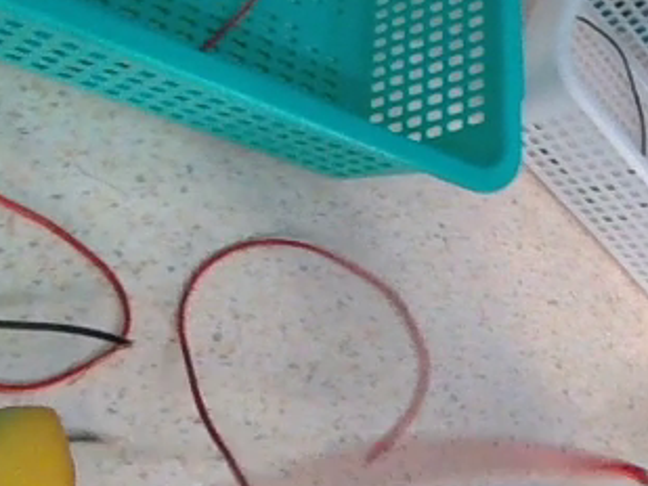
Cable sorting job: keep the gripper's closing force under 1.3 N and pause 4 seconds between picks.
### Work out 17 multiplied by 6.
102

### What distance separates pixel x=91, y=369 from the camera (millimeters)? Tell me briefly.
The depth is 370 mm.

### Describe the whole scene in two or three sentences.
A pale speckled surface holds a teal basket at the top and a white one at the right, both with perforated sides. Thin red cables curve across the surface, with a black strand at the left and a yellow object in the lower left corner. Part of the red cable near the bottom looks blurred.

### Tell me the distance from the viewpoint to pixel x=187, y=262. Measure in millimeters. Tell me briefly.
It's about 407 mm away.

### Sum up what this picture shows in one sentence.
Red and black cables lie on a pale speckled surface beside perforated plastic baskets.

### The teal basket at pixel x=420, y=11 — depth (millimeters)? Tell me briefly.
Looks like 478 mm.

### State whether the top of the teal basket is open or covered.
The teal basket's top is open.

### Let me know the depth of pixel x=97, y=130. Measure in millimeters. Tell me briefly.
It's roughly 397 mm from the lens.

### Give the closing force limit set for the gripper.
1.3 N

